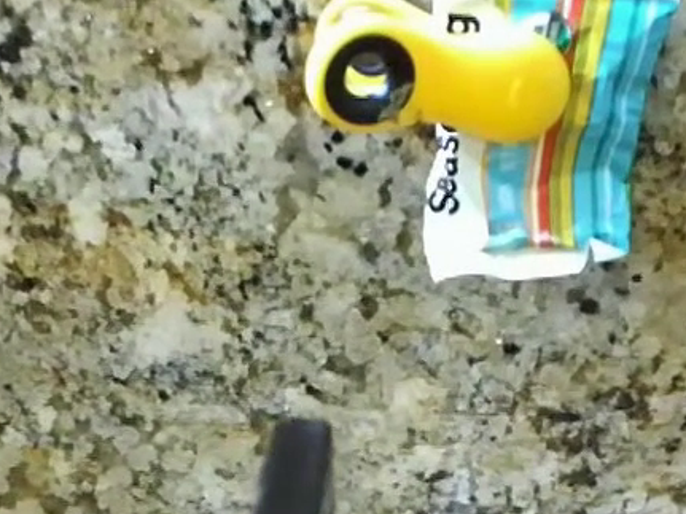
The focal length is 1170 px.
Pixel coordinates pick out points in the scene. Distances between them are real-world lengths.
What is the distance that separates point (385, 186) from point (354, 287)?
1.55 inches

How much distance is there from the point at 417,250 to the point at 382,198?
2.1cm

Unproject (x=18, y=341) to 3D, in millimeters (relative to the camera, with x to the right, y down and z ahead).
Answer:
(-118, 32, 436)

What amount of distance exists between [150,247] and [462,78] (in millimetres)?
134

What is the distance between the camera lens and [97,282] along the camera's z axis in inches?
16.39

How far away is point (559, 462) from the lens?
0.414m

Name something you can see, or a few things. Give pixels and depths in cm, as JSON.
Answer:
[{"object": "small striped packet", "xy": [580, 172], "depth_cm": 35.3}]

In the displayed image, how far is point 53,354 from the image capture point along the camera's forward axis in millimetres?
436

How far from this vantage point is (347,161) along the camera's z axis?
37.5 centimetres

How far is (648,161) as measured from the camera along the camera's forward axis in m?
0.354

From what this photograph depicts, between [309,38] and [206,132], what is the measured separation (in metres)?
0.047

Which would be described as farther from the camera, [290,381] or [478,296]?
[290,381]

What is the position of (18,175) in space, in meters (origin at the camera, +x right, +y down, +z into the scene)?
(-0.107, -0.026, 0.402)

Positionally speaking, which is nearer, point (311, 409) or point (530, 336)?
point (530, 336)

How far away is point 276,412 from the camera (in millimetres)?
429

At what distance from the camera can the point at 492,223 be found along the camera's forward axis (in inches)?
13.80

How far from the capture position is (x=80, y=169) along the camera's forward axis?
1.300 ft

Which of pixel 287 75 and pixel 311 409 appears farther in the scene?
pixel 311 409
